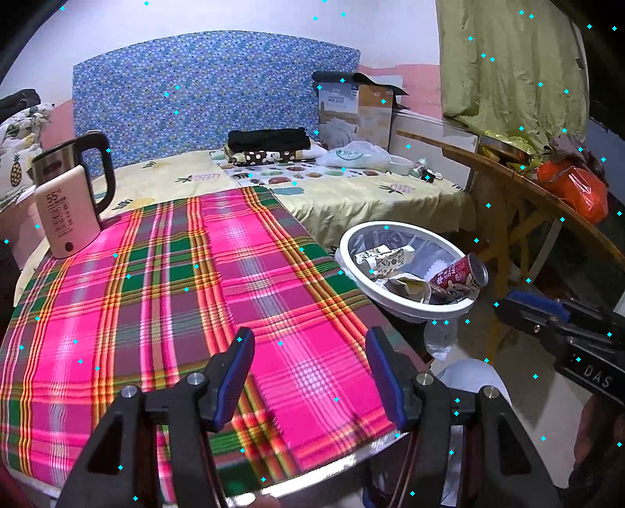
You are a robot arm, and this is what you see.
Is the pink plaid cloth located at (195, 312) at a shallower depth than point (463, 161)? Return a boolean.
True
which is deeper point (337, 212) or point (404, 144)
Point (404, 144).
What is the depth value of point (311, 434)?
15.0 cm.
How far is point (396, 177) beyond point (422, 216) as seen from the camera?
19.9 cm.
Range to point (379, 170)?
113.3 cm.
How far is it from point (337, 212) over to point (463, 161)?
46.8 cm.
